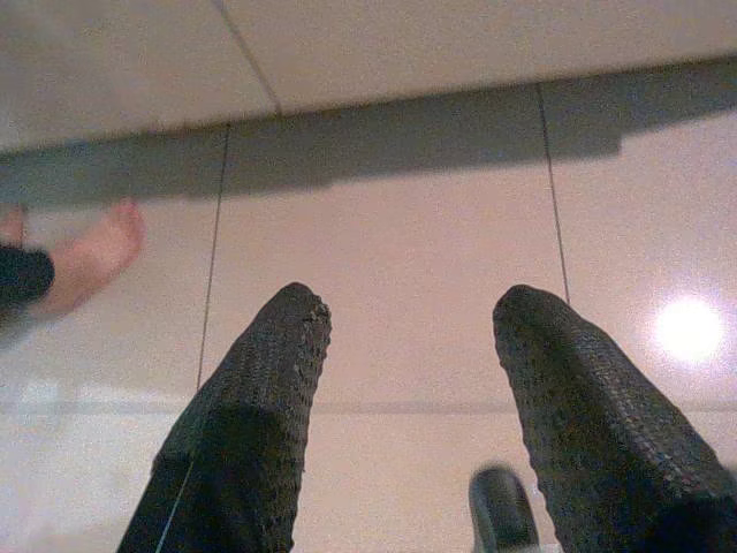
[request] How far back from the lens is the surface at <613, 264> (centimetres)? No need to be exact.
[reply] Roughly 66 centimeters from the viewpoint.
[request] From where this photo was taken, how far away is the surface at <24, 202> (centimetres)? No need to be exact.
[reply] It's roughly 94 centimeters from the lens.
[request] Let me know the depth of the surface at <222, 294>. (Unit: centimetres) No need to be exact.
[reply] 78 centimeters from the camera.
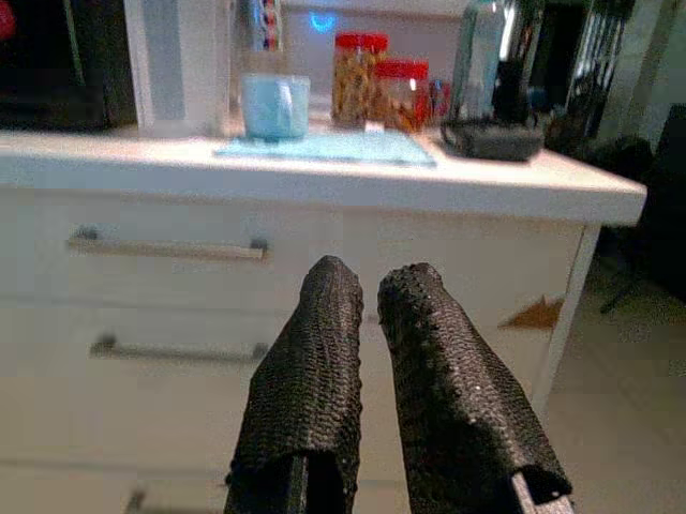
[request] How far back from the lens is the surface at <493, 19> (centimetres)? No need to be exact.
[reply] Roughly 61 centimeters from the viewpoint.
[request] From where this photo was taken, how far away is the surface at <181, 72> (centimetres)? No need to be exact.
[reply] It's roughly 49 centimeters from the lens.
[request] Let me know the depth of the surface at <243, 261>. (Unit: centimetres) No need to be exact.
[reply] 42 centimeters from the camera.
